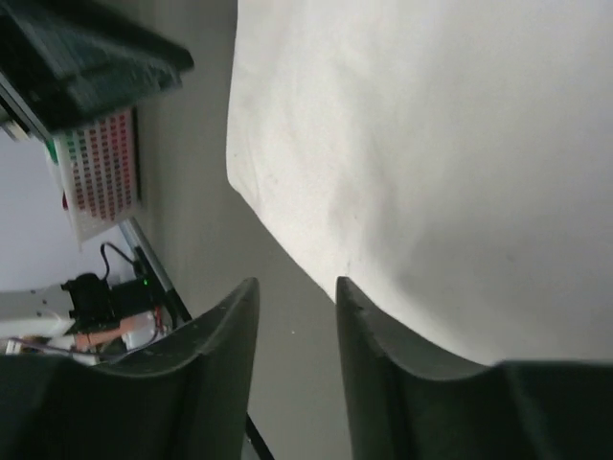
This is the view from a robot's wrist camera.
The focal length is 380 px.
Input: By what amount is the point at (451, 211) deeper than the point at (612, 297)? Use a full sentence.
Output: Compared with the point at (612, 297), the point at (451, 211) is farther from the lens by 3.4 cm.
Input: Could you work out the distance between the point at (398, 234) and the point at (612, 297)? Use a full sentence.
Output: A straight line from the point at (398, 234) to the point at (612, 297) would be 7.5 cm long.
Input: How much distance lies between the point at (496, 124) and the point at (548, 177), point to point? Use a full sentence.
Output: The real-world distance between the point at (496, 124) and the point at (548, 177) is approximately 2.3 cm.
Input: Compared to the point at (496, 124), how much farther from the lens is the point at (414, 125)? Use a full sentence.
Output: Relative to the camera, the point at (414, 125) is deeper than the point at (496, 124) by 2.3 cm.
